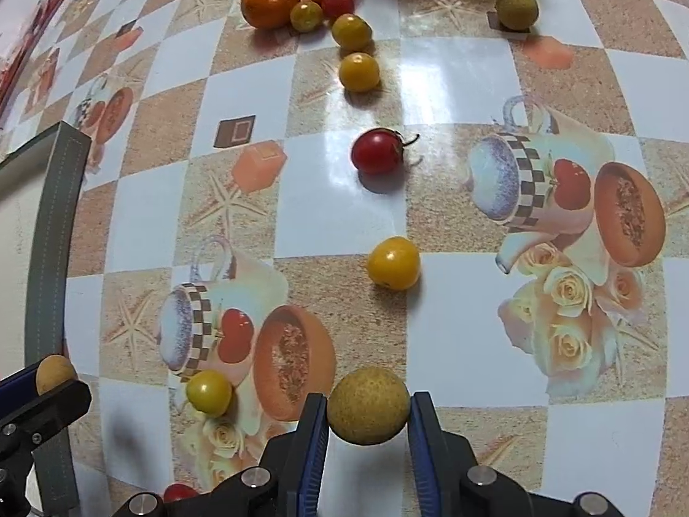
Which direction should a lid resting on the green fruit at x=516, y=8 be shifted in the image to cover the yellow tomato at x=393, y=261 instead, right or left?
left
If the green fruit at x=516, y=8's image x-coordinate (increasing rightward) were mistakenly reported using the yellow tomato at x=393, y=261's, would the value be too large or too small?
too small
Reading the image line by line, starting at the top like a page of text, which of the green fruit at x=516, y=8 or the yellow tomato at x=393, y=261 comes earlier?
the green fruit
